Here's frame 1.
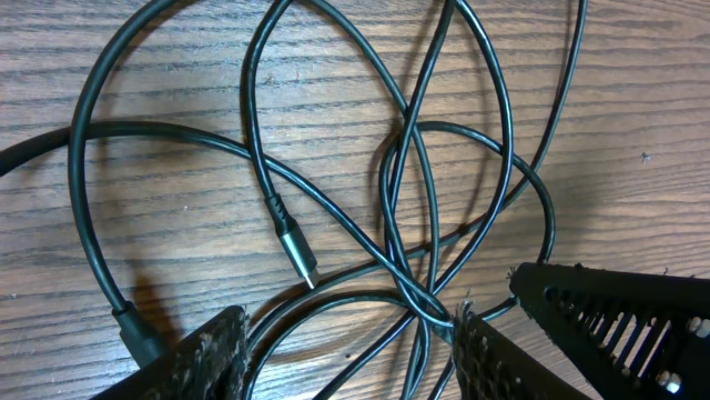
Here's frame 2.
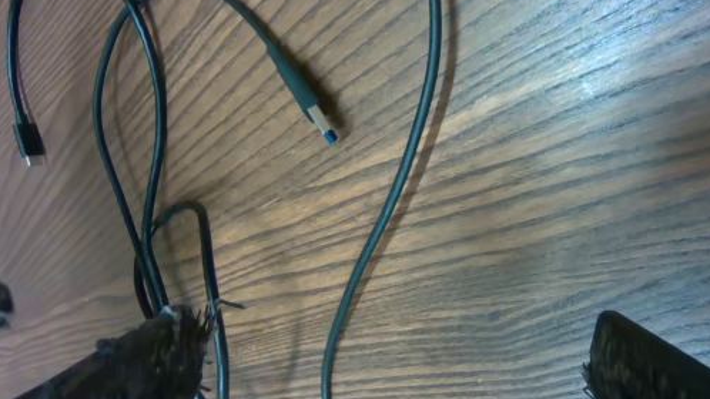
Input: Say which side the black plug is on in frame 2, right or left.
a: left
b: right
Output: a
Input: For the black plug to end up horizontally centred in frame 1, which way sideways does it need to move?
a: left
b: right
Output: b
